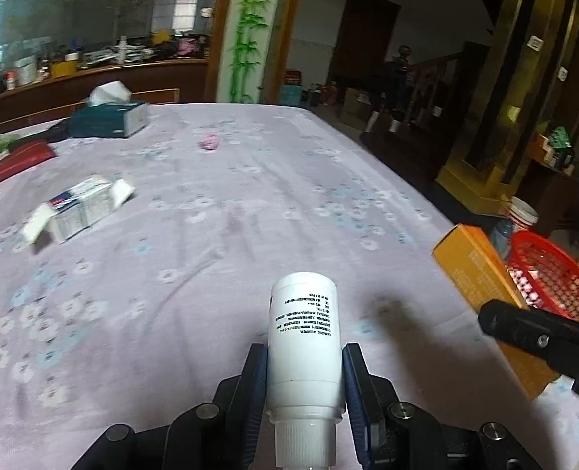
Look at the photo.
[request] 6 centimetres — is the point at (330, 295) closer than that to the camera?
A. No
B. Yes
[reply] A
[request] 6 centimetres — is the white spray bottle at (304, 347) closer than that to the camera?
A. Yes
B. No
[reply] B
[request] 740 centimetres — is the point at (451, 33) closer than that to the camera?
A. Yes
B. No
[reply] A
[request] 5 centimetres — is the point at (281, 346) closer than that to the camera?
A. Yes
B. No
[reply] B
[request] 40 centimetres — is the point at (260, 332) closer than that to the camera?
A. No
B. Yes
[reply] B
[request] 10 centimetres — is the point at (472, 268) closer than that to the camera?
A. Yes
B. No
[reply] B
